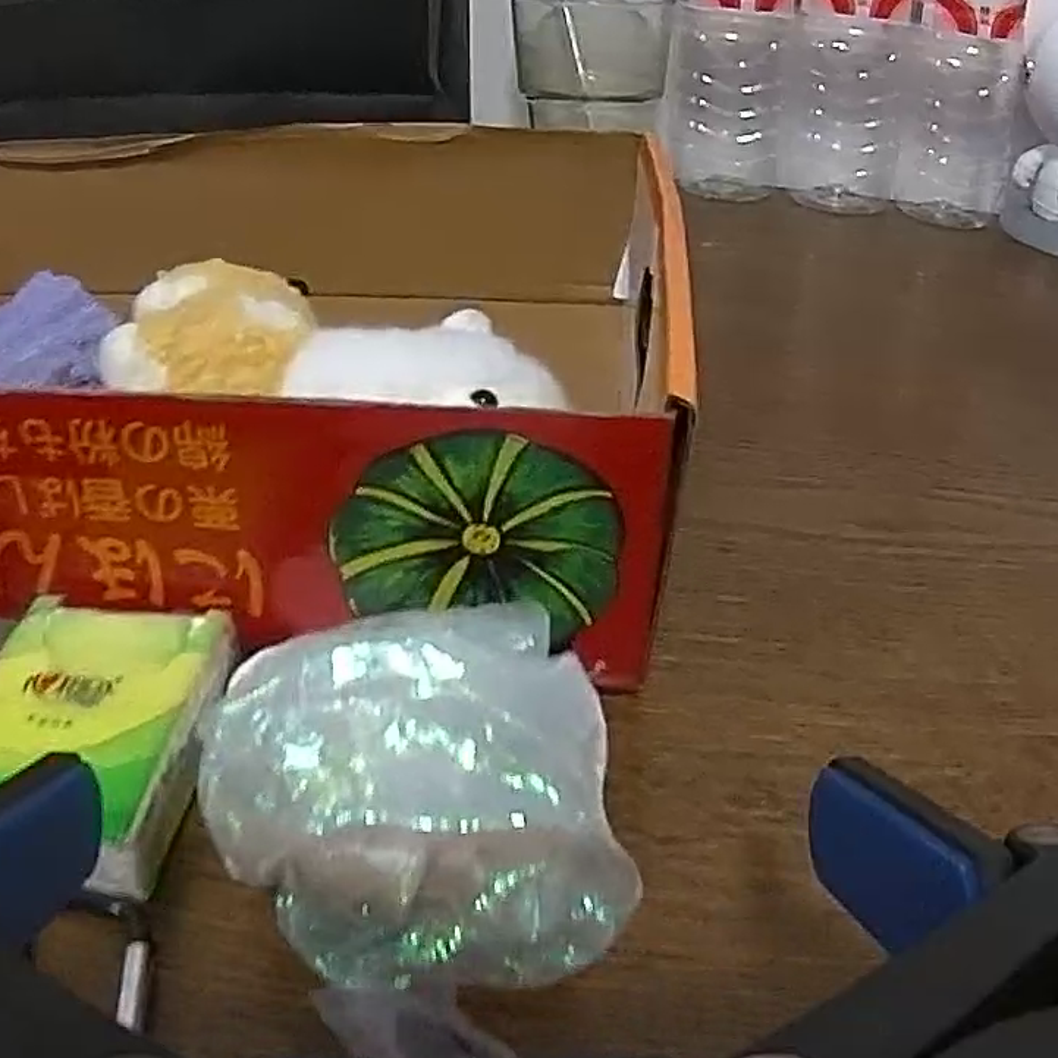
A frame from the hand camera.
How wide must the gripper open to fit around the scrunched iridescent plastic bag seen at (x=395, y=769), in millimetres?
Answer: Roughly 61 millimetres.
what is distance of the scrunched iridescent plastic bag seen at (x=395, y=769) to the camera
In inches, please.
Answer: 6.0 inches or so.
